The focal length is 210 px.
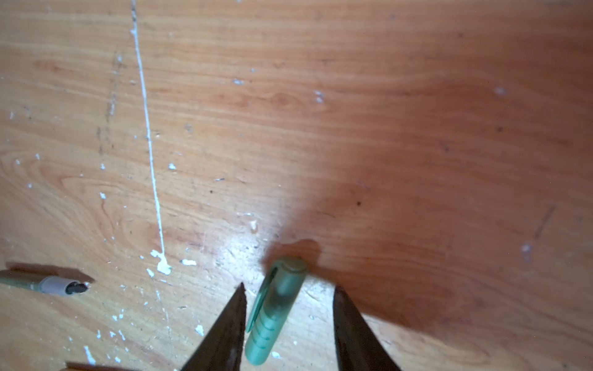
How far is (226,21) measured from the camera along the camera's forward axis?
8.8 cm

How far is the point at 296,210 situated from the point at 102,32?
13.4 centimetres

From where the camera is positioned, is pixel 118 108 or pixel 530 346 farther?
pixel 118 108

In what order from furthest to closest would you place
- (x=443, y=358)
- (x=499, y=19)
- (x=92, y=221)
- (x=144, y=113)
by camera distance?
(x=92, y=221), (x=144, y=113), (x=443, y=358), (x=499, y=19)

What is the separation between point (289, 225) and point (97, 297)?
171 mm

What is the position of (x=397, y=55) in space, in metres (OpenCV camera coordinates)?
(0.038, -0.041, 0.073)

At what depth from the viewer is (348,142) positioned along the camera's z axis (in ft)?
0.27

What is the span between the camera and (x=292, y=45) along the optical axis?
0.08 meters

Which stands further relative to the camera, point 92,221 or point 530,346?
point 92,221

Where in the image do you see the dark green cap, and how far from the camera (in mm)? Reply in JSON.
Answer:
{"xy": [272, 308], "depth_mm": 95}

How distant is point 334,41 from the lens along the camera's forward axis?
0.08 m

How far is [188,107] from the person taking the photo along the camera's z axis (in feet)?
0.34

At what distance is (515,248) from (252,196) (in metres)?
0.10

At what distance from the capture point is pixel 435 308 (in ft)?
0.28

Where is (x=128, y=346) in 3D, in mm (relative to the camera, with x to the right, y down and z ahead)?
(-123, 119, 158)

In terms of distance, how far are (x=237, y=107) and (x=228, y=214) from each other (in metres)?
0.05

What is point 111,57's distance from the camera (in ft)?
0.36

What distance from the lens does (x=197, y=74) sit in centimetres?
9.7
